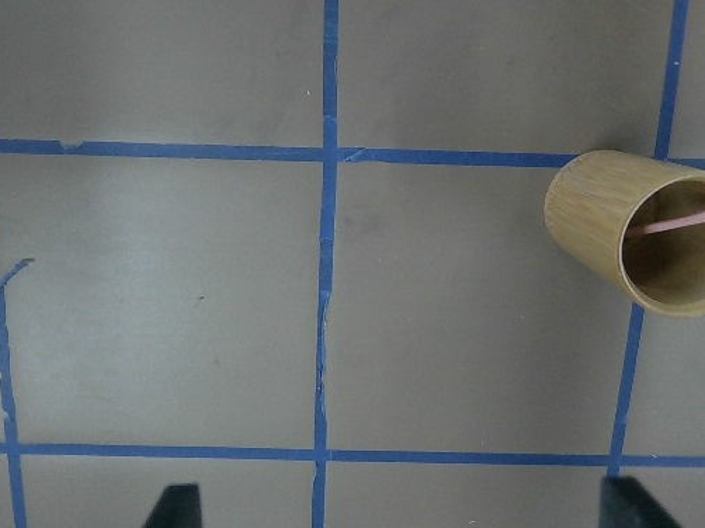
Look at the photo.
The point at (297, 430) is less than 0.9 m from camera, true? Return a boolean. True
Tell me how far into the scene the point at (361, 400) sits, measured from the camera. Roughly is fine. 0.51 m
How far off is the point at (400, 219) from whoever took this picture? Roughly is fine. 0.48 m
What distance is the point at (524, 239) from the camera at? Roughly is fine. 0.48 m
